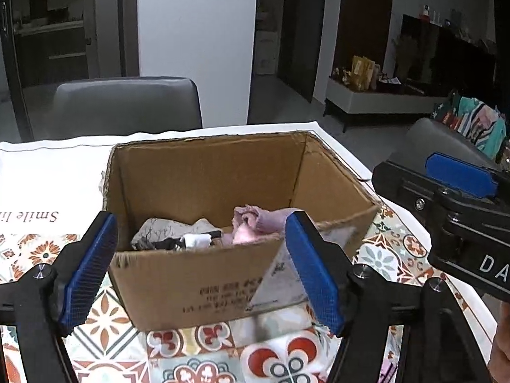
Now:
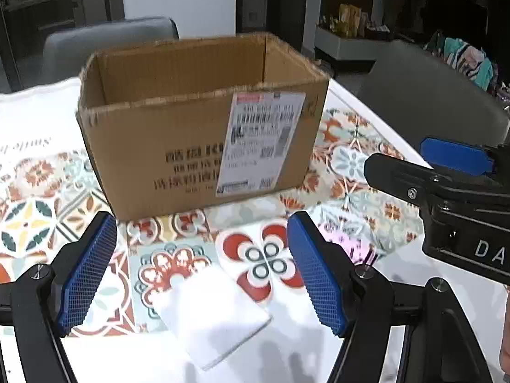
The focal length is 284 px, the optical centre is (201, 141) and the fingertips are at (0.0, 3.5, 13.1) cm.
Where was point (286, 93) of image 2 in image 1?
[337, 229]
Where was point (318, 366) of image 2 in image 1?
out of view
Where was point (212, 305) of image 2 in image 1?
out of view
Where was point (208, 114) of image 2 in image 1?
[251, 255]
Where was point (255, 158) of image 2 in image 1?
[291, 282]
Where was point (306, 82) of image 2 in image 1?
[359, 215]
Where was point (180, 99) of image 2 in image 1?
[226, 245]
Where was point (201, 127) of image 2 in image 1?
[242, 266]
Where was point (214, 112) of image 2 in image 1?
[258, 254]
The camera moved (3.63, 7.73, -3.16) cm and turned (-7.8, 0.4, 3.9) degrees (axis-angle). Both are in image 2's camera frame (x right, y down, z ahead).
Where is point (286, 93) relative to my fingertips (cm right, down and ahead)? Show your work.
Same point in image 1: (337, 229)
Lens distortion: too large to triangulate
Estimated depth ≈ 24.1 cm
Right of the camera ≈ 7.5 cm
Down from the camera ≈ -4.3 cm
Offset = (right, down, depth) - fingertips = (7.5, -4.3, 24.1) - (0.0, 3.5, 13.1) = (7.5, -7.8, 11.0) cm
Between the fingers? no
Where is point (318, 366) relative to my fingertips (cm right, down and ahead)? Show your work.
Same point in image 1: out of view, so can't triangulate
Estimated depth ≈ 16.8 cm
Right of the camera ≈ 9.9 cm
Down from the camera ≈ 19.0 cm
Offset = (right, down, depth) - fingertips = (9.9, 19.0, 16.8) - (0.0, 3.5, 13.1) = (9.9, 15.5, 3.7) cm
Between the fingers? no
